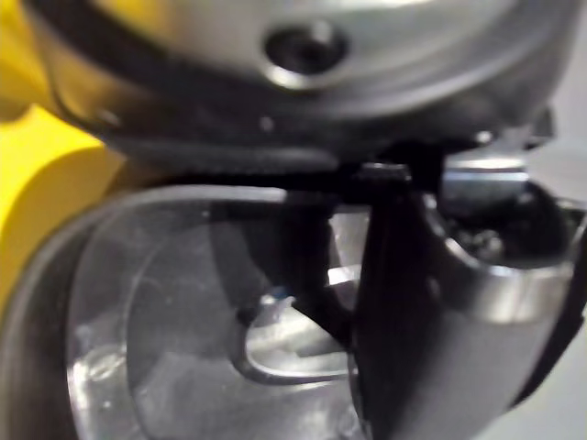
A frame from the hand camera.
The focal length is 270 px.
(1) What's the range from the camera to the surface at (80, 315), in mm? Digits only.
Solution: 95
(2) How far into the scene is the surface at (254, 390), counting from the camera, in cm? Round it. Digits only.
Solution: 12
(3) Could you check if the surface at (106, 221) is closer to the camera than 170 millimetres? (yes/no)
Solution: yes
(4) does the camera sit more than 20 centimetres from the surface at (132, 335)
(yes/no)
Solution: no
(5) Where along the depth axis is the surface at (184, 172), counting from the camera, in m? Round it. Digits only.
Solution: 0.06
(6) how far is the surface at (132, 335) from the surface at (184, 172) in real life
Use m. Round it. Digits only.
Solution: 0.08
